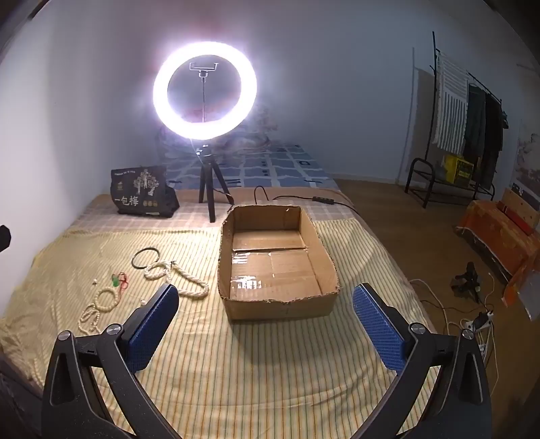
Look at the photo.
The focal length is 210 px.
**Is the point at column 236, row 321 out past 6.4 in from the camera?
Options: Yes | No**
Yes

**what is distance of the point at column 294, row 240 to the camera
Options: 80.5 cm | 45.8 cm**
45.8 cm

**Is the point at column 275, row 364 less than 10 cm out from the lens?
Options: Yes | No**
No

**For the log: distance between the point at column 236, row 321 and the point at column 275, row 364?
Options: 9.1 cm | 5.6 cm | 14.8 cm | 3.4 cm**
9.1 cm

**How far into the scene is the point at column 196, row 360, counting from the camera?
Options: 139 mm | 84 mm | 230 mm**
230 mm

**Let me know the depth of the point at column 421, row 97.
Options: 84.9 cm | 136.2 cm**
136.2 cm

